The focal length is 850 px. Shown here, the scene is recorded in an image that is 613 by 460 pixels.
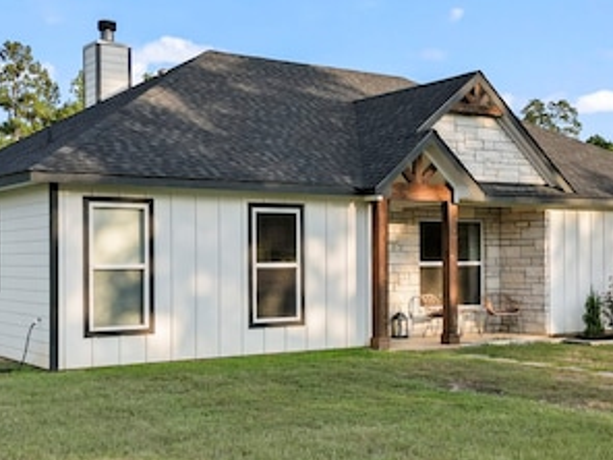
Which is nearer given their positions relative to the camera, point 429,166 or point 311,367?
point 311,367

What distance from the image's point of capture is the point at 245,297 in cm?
1182

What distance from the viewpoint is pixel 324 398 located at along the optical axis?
8.36 m

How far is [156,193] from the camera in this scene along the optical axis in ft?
36.4

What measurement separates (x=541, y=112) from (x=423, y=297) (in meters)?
37.5

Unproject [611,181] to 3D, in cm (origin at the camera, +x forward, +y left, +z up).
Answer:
(1603, -574, 91)

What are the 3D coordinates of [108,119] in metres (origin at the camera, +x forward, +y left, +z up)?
(12.38, 2.89, 1.61)

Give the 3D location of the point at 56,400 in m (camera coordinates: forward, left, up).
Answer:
(8.21, 2.45, -1.68)

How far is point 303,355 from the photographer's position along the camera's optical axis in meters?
11.8

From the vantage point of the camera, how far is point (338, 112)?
50.7ft

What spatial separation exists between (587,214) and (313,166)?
5.48 metres

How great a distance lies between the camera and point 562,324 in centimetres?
1469

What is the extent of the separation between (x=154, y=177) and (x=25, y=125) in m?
34.4

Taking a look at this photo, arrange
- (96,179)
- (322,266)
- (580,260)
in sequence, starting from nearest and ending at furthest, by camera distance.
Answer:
(96,179) → (322,266) → (580,260)

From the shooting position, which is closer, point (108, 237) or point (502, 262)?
point (108, 237)

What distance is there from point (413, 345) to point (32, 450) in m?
7.93

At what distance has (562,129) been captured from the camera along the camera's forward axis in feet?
162

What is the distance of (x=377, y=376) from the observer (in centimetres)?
998

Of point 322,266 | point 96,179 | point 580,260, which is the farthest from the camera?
point 580,260

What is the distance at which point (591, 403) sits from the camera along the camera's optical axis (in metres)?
8.13

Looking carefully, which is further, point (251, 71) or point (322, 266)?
point (251, 71)

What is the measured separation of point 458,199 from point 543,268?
8.37 ft

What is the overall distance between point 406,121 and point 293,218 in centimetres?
288
